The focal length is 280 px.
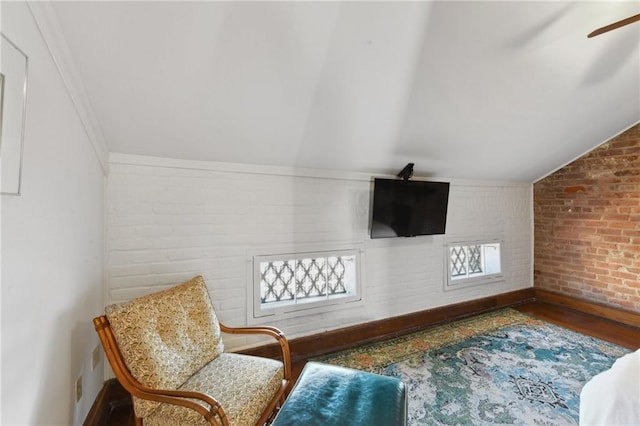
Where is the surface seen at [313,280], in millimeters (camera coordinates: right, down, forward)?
(-66, 683, 2816)

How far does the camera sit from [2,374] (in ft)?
2.80

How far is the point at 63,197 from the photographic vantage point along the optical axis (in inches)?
51.9

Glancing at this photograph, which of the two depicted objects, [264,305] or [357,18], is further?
[264,305]

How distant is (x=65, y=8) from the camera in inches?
47.4

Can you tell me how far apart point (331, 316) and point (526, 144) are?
9.62 ft

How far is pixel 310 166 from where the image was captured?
8.73 feet

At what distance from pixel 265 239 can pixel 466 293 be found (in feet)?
9.27

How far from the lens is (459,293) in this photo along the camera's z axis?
363 cm

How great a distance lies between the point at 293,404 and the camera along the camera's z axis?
52.7 inches

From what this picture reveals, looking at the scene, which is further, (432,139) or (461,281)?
(461,281)

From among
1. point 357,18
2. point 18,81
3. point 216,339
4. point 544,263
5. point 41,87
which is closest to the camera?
point 18,81

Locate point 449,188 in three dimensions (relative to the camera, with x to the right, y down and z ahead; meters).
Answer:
(1.59, -0.30, 3.41)

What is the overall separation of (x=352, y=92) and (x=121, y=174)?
1774 millimetres

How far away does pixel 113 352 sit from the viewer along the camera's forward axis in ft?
4.38

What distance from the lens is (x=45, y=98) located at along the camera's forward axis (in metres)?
1.16

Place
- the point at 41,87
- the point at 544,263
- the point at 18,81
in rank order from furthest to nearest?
the point at 544,263 > the point at 41,87 > the point at 18,81

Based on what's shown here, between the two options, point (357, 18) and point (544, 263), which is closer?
point (357, 18)

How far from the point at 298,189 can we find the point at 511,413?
2334mm

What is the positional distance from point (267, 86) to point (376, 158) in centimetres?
135

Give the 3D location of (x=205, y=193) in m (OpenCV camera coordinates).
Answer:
(-0.95, -0.16, 2.30)

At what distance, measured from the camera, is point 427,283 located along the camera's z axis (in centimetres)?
338

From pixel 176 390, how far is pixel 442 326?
2.98 meters
